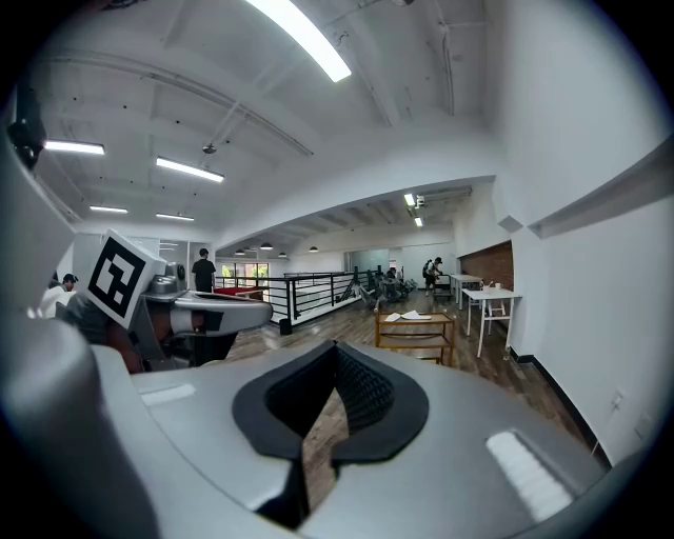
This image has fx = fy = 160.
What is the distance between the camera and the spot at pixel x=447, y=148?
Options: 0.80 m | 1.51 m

1.51 m

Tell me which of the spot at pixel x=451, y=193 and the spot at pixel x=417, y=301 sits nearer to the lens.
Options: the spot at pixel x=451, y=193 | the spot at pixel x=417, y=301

the spot at pixel x=451, y=193

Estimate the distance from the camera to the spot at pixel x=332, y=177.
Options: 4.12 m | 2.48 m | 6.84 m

2.48 m

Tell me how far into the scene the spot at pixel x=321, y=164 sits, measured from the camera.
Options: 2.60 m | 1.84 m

2.60 m

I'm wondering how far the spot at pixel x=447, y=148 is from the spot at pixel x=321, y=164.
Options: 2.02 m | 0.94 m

2.02 m

